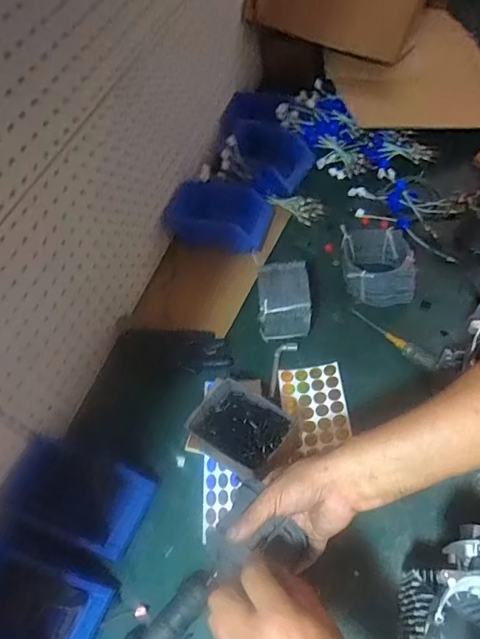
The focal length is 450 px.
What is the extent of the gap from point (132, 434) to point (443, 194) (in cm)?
78.3

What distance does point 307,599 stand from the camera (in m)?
0.354

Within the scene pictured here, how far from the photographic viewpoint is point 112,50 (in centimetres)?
71.5

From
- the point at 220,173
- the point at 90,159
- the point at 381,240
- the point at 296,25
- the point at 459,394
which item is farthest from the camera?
the point at 296,25

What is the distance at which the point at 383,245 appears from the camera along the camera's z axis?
846mm

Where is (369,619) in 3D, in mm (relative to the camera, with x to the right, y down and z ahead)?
(170, 397, 533)

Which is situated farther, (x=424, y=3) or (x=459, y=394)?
(x=424, y=3)

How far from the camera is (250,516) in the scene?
0.414 metres

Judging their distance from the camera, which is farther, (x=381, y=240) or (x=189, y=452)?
(x=381, y=240)

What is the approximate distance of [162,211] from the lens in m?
0.914

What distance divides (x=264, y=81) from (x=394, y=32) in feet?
1.676

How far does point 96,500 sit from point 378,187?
0.823m

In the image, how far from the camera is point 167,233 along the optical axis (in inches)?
36.67

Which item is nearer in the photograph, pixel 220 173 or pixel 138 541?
pixel 138 541

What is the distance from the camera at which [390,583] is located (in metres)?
0.548

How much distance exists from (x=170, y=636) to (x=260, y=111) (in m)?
0.976

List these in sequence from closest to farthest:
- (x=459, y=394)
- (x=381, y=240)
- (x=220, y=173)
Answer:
(x=459, y=394), (x=381, y=240), (x=220, y=173)

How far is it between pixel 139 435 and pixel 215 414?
0.125 m

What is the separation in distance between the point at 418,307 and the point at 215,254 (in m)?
0.416

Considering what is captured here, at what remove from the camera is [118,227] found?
0.798 m

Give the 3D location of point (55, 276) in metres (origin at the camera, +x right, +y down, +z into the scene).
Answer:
(-0.252, -0.053, 0.678)

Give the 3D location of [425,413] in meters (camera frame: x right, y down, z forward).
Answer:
(0.165, 0.083, 0.378)

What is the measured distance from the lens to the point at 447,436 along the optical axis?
364 mm
